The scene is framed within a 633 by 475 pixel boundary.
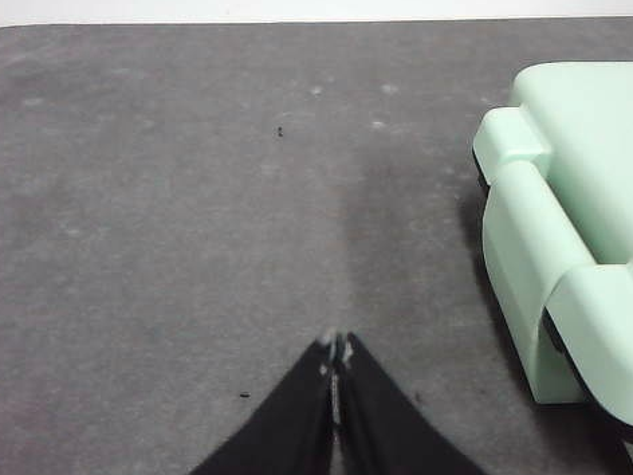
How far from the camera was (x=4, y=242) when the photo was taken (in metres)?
0.35

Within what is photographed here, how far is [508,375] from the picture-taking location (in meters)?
0.26

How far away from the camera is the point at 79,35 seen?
2.114 feet

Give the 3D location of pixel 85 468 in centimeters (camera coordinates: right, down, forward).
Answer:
(-8.5, 8.5, 23.2)

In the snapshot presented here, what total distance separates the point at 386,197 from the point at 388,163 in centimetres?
4.5

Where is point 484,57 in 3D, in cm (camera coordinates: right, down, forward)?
(16.2, -17.4, 57.5)

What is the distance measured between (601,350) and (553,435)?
7.4 cm

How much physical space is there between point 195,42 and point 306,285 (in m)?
0.40

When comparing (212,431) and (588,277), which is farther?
(212,431)

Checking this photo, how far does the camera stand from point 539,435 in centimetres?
23.7

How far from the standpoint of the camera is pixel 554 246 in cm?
21.5

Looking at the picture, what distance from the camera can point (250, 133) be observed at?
1.480ft

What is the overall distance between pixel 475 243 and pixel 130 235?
0.19m

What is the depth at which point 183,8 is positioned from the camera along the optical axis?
0.67 metres

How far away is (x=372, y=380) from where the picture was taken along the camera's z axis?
100 mm

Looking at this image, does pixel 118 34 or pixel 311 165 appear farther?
pixel 118 34

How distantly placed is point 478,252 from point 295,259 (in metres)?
0.10

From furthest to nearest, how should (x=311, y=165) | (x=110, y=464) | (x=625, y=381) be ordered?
(x=311, y=165), (x=110, y=464), (x=625, y=381)

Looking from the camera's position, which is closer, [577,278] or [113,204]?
[577,278]

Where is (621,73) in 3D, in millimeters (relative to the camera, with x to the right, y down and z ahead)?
(158, -85, 309)

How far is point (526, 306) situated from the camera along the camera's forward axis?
0.23 metres

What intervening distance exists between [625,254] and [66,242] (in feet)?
0.92

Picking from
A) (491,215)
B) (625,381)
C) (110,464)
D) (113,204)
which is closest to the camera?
(625,381)
